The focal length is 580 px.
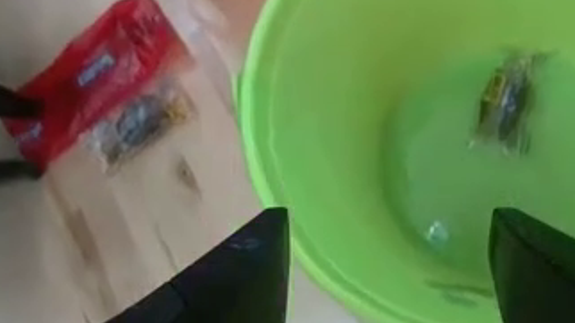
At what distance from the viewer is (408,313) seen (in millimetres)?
155

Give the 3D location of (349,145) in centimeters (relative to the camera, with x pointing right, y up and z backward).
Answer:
(2.6, 0.7, -23.6)

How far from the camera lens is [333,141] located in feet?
0.727

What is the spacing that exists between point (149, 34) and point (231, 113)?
0.071 meters

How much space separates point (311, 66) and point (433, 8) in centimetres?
6.3

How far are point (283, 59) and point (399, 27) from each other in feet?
0.217

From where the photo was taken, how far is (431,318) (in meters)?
0.153

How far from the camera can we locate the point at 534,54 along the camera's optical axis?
251mm

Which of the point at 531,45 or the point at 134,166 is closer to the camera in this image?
the point at 531,45

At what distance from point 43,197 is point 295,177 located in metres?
0.204

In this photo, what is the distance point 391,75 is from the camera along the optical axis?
0.252m

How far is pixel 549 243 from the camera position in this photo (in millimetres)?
85

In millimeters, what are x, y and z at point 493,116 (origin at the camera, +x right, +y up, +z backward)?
(91, 20, -247)

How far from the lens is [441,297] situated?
0.627 ft

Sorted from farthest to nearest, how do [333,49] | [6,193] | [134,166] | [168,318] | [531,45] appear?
[6,193]
[134,166]
[531,45]
[333,49]
[168,318]

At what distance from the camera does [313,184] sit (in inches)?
7.66

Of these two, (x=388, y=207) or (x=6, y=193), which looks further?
(x=6, y=193)

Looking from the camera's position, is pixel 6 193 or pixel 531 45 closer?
pixel 531 45

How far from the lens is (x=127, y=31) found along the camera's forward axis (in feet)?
1.110

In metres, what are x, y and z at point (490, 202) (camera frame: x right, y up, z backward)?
(0.091, -0.018, -0.252)

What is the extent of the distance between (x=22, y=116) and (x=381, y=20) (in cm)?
22.5

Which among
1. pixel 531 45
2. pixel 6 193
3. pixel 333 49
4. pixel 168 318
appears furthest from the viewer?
pixel 6 193

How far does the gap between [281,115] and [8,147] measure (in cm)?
22.9
